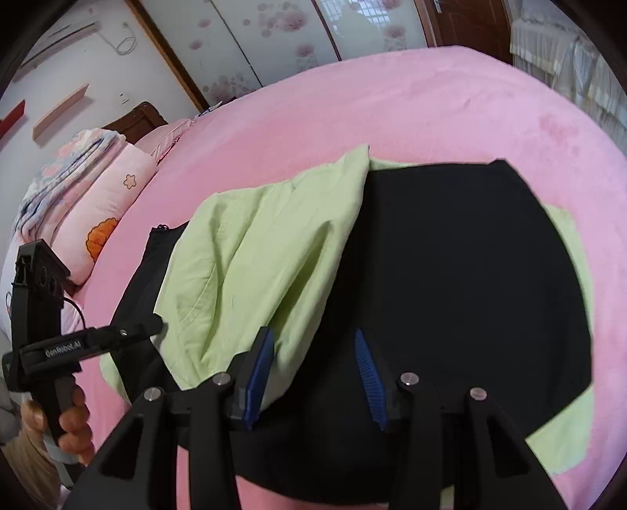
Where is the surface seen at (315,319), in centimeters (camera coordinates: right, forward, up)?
(0.1, 15.2, -3.2)

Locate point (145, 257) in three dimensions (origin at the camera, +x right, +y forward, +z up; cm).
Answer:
(-29.8, 34.8, 2.2)

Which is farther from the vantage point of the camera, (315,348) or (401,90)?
(401,90)

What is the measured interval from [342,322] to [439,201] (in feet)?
0.43

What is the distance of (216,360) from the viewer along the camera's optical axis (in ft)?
0.54

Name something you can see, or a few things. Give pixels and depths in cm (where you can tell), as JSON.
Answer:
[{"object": "green garment", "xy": [259, 259]}, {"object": "black garment", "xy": [451, 275], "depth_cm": 14.7}]

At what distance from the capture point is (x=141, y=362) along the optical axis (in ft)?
0.69

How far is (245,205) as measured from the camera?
265mm

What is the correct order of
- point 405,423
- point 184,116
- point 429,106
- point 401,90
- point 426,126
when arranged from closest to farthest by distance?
point 405,423, point 426,126, point 429,106, point 401,90, point 184,116

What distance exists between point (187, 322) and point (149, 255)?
9.39 inches

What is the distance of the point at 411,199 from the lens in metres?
0.19

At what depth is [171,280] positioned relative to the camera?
0.741 feet

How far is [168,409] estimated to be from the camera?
0.207 ft

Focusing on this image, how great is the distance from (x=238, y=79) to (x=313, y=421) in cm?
231.5

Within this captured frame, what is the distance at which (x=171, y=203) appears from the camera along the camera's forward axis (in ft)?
1.58

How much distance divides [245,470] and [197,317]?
136mm

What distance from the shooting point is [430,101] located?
32.9 cm

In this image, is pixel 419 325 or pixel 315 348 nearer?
pixel 419 325
